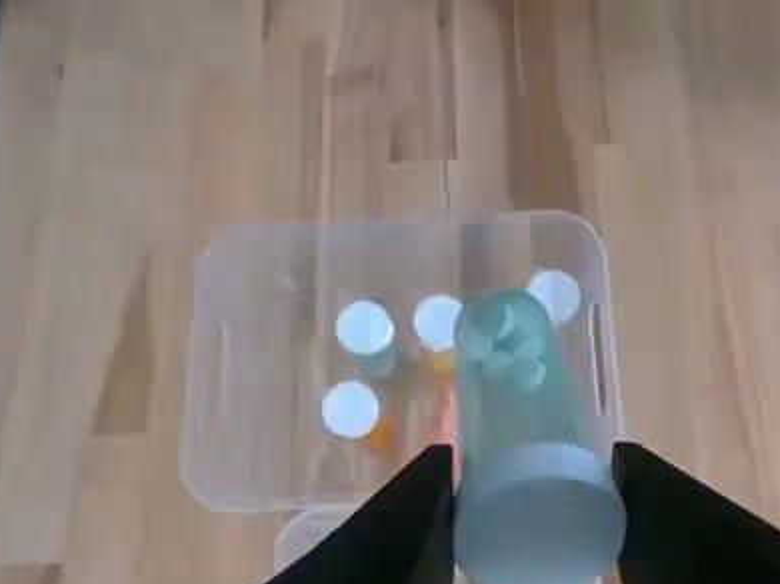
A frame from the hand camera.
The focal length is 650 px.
Operator: How wide is the white cap near [349, 409] where the fingers would close on it (mm)?
Robot: 26 millimeters
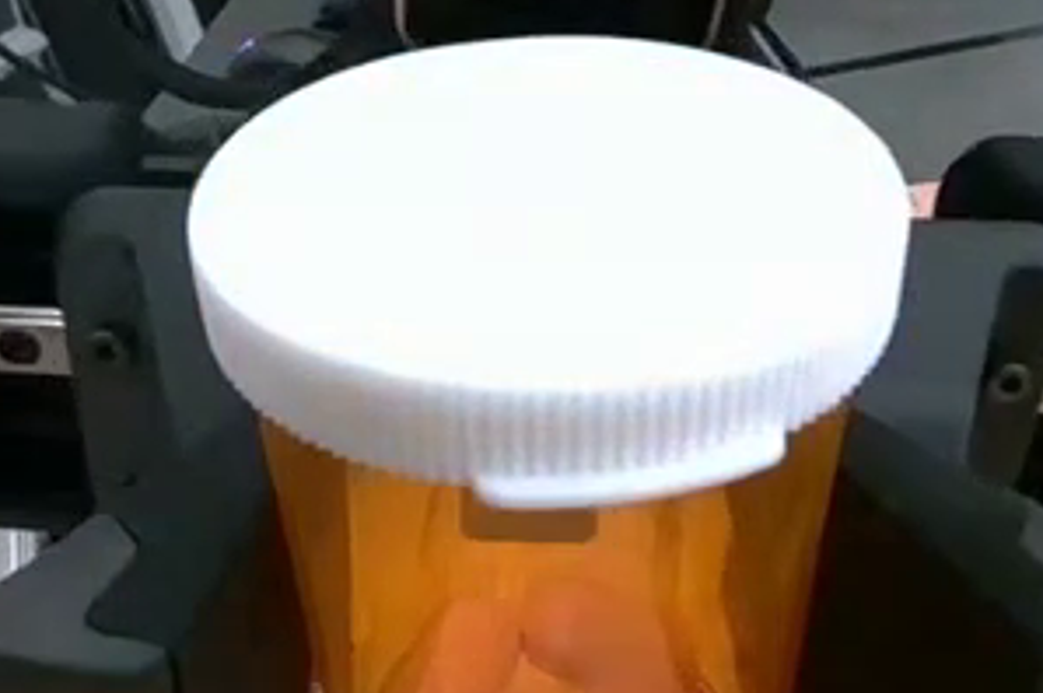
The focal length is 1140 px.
Operator: How wide is the white ribbed cap where the fingers would close on it (mm)?
Robot: 44 millimeters
